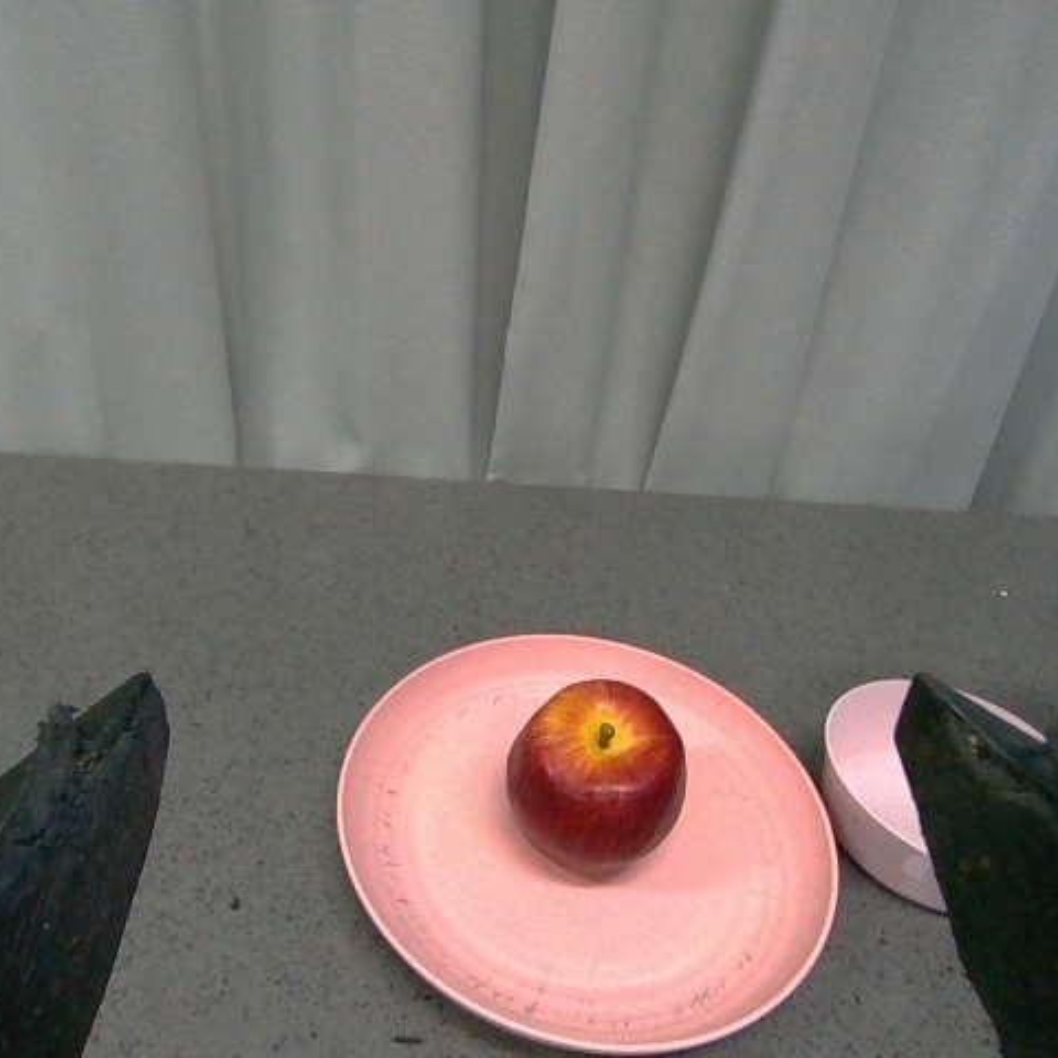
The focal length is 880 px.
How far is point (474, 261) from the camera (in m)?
0.613
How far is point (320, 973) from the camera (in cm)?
36.3
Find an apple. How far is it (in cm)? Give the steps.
Position in the image: (598, 761)
Endpoints: (531, 844), (665, 710)
Apparent span = √((665 - 531)² + (844 - 710)²) = 190 px
Physical span ≈ 8.3 cm
Depth = focal length × physical span / apparent span = 880 × 8.3 / 190 = 38.4 cm
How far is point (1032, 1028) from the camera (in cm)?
7.9
